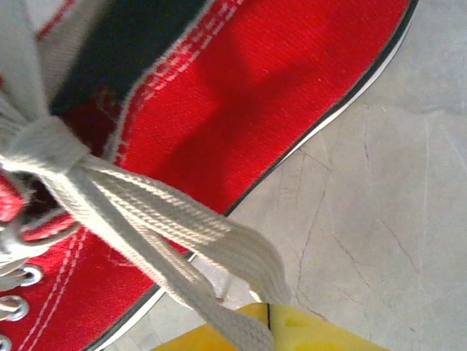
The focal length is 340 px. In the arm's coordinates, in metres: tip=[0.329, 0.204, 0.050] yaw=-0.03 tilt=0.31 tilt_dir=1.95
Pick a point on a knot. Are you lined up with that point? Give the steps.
Knot: at (44, 149)
Where the gripper would land: (281, 269)
Gap right in the image ≈ -0.035 m
Gap up in the image ≈ 0.049 m
Image right, in the arm's axes = (cos(yaw), sin(yaw)) = (cos(-0.03), sin(-0.03)) = (1.000, -0.030)
Image up, in the arm's axes = (-sin(yaw), cos(yaw)) = (0.030, 1.000)
Move = gap right × image right + gap up × image up = -0.035 × (1.000, -0.030) + 0.049 × (0.030, 1.000) = (-0.034, 0.050) m
New position = tip + move = (0.329, 0.204) + (-0.034, 0.050) = (0.295, 0.254) m
Distance to move = √((-0.034)² + 0.050²) = 0.060 m
Lined up (within 0.02 m)? 0.060 ≥ 0.02, so no
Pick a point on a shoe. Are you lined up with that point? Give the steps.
Shoe: at (138, 89)
Where the gripper would land: (281, 269)
Gap right in the image ≈ -0.032 m
Gap up in the image ≈ 0.063 m
Image right, in the arm's axes = (cos(yaw), sin(yaw)) = (cos(-0.03), sin(-0.03)) = (1.000, -0.030)
Image up, in the arm's axes = (-sin(yaw), cos(yaw)) = (0.030, 1.000)
Move = gap right × image right + gap up × image up = -0.032 × (1.000, -0.030) + 0.063 × (0.030, 1.000) = (-0.030, 0.064) m
New position = tip + move = (0.329, 0.204) + (-0.030, 0.064) = (0.299, 0.268) m
Distance to move = √((-0.030)² + 0.064²) = 0.071 m
Lined up (within 0.02 m)? 0.071 ≥ 0.02, so no
